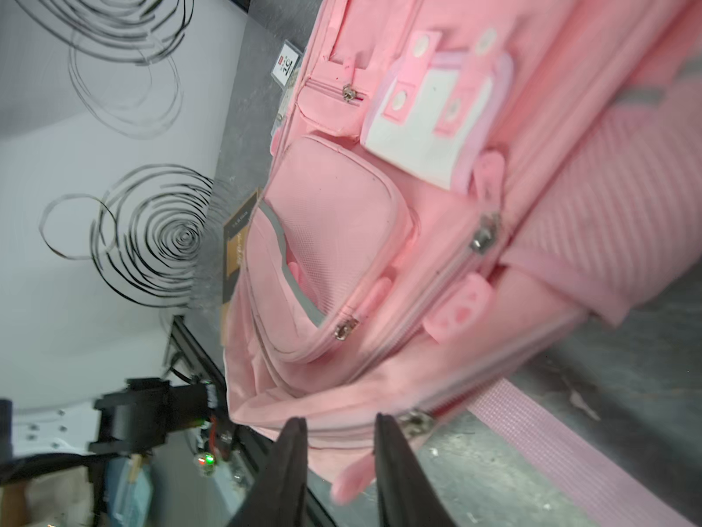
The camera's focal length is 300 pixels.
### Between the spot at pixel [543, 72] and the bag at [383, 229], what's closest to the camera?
spot at pixel [543, 72]

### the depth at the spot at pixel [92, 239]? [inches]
23.0

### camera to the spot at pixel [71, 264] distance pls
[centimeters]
56.7

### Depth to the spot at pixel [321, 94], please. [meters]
0.286

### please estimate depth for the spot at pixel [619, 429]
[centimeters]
15.8

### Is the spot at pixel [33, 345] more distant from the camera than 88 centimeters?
no

